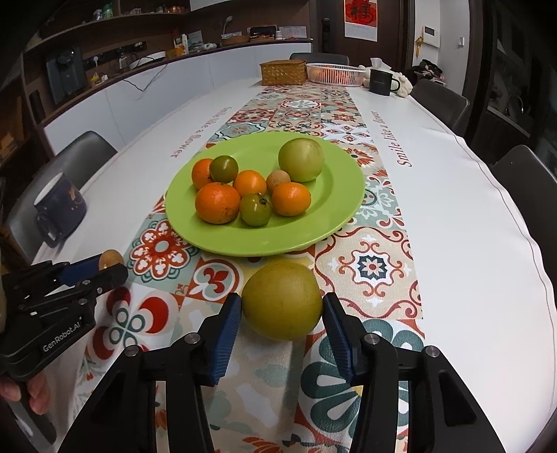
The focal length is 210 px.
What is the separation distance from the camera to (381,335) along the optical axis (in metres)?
0.131

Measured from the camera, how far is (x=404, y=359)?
65 millimetres

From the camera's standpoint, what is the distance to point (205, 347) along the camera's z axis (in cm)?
7.2

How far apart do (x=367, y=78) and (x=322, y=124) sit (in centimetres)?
58.1

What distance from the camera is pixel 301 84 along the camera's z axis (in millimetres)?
663

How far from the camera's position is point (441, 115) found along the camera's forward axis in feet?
1.550

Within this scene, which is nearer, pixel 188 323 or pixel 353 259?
pixel 188 323

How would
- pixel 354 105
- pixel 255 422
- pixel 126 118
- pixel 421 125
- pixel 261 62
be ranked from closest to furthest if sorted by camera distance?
pixel 255 422
pixel 421 125
pixel 354 105
pixel 126 118
pixel 261 62

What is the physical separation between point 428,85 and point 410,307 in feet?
2.977

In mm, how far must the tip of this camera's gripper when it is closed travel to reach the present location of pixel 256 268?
51

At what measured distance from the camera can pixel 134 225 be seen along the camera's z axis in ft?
0.717

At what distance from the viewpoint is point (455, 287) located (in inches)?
5.75

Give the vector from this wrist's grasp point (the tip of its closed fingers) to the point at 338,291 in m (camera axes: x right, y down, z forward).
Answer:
(0.042, 0.003, 0.028)

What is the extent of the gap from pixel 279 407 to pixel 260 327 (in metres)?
0.059

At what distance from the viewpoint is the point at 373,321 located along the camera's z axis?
0.139m

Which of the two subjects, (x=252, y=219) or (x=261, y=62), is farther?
(x=261, y=62)

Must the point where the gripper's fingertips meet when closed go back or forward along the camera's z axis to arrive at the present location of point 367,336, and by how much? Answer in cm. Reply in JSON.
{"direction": "back", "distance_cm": 5.5}

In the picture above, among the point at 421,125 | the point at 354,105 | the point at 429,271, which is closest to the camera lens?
the point at 429,271

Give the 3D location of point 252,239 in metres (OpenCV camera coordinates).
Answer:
(-0.023, 0.000, 0.172)

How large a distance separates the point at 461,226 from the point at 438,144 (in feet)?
0.860

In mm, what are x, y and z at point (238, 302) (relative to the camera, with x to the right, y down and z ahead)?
(-24, 34, 113)

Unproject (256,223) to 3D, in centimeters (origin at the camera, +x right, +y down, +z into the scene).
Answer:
(-2.2, -1.4, 18.4)

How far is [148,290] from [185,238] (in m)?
0.061

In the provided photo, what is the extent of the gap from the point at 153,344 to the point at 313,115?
474 millimetres

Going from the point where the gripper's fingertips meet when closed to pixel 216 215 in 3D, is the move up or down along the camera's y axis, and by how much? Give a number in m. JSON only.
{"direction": "up", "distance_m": 0.057}

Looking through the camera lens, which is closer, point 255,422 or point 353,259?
point 255,422

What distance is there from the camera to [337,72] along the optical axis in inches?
23.62
